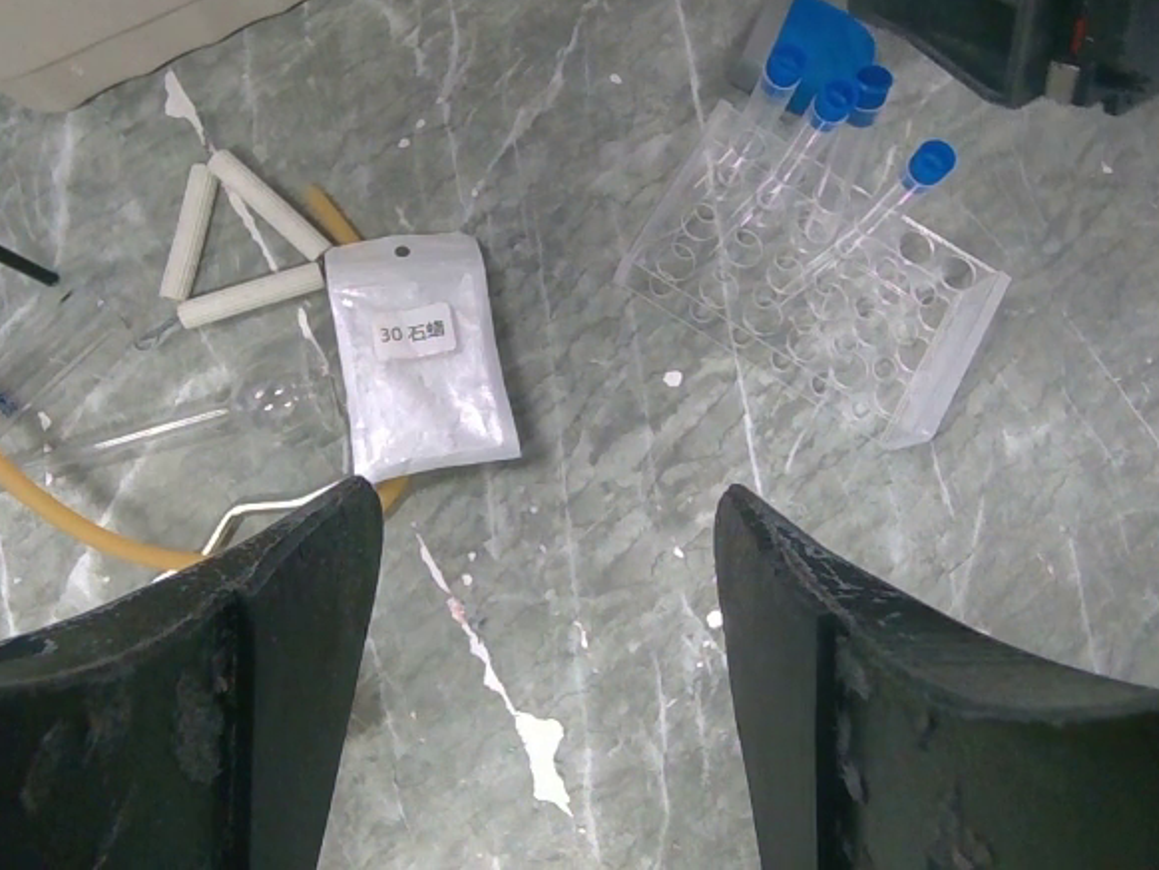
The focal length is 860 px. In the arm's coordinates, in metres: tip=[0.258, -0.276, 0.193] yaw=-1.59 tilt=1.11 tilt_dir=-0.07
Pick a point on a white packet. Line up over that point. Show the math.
White packet: at (405, 281)
Going straight down, the gripper lands at: (509, 545)
Error right in the image ≈ -0.044 m
Error up in the image ≈ 0.096 m
Image right, in the arm's axes = (cos(yaw), sin(yaw)) = (cos(-1.59), sin(-1.59)) = (-0.019, -1.000)
Image up, in the arm's axes = (-sin(yaw), cos(yaw)) = (1.000, -0.019)
Move = error right × image right + error up × image up = -0.044 × (-0.019, -1.000) + 0.096 × (1.000, -0.019) = (0.097, 0.042) m
Target = tip + move = (0.258, -0.276) + (0.097, 0.042) = (0.355, -0.234) m
Length of the move = √(0.097² + 0.042²) = 0.106 m
Already lined up (within 0.02 m)? 0.106 ≥ 0.02, so no
